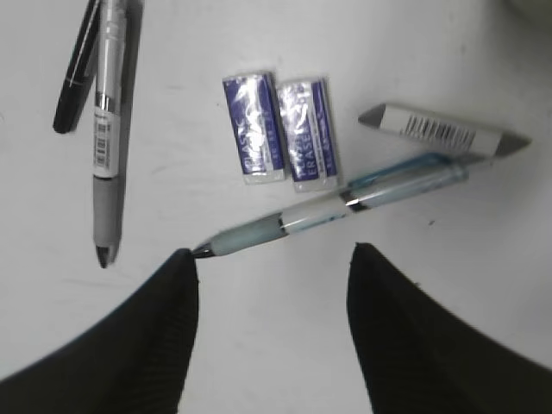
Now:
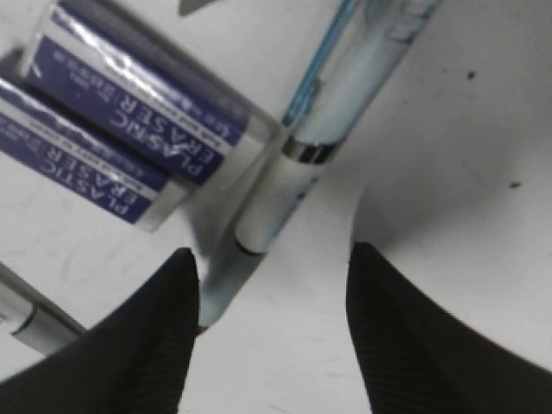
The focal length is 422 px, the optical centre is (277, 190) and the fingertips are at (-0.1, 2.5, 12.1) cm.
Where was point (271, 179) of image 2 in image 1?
[324, 202]
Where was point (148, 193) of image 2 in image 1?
[268, 166]
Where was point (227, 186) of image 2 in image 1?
[305, 189]
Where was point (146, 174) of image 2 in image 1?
[277, 157]
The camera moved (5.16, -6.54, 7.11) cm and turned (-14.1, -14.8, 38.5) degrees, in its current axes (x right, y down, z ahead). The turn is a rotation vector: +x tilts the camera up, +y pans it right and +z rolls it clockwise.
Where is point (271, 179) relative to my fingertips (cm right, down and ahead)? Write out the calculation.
Match in image 1: (324, 202)
Lens distortion: small
Corrected for the turn = (324, 202) rotated by (14.1, 14.8, -38.5) degrees = (397, 28)
Parallax in y = 28 - 179 = -151 px
Pixels from centre = 28 - 190 = -162 px
Depth = (focal length * move down - pixels from centre * move ahead) / parallax = (422 * (-6.54) - (-162) * 7.11) / (-151) = (-2759.88 - (-1151.82)) / (-151) = -1608.06 / (-151) = 10.6 cm
Right of the camera = (x - centre x) * depth / focal length = (271 - 277) * 10.6 / 422 = -0.2 cm
Down from the camera = (y - centre y) * depth / focal length = (179 - 190) * 10.6 / 422 = -0.3 cm
From the fingertips = (right, down, depth) - fingertips = (-0.2, -0.3, 10.6) - (-0.1, 2.5, 12.1) = (-0.1, -2.8, -1.5) cm
Is that point where the fingertips would close? no
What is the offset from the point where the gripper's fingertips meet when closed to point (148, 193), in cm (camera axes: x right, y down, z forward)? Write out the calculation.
Match in image 1: (268, 166)
Lens distortion: small
Corrected for the turn = (268, 166) rotated by (14.1, 14.8, -38.5) degrees = (323, 39)
Parallax in x = 323 - 148 = 175 px
Pixels from centre = 323 - 277 = 46 px
Depth = (focal length * move right - pixels from centre * move ahead) / parallax = (422 * 5.16 - 46 * 7.11) / 175 = (2177.52 - 327.06) / 175 = 1850.46 / 175 = 10.6 cm
Right of the camera = (x - centre x) * depth / focal length = (148 - 277) * 10.6 / 422 = -3.2 cm
Down from the camera = (y - centre y) * depth / focal length = (193 - 190) * 10.6 / 422 = 0.1 cm
From the fingertips = (right, down, depth) - fingertips = (-3.2, 0.1, 10.6) - (-0.1, 2.5, 12.1) = (-3.1, -2.4, -1.5) cm
Is that point where the fingertips would close? no
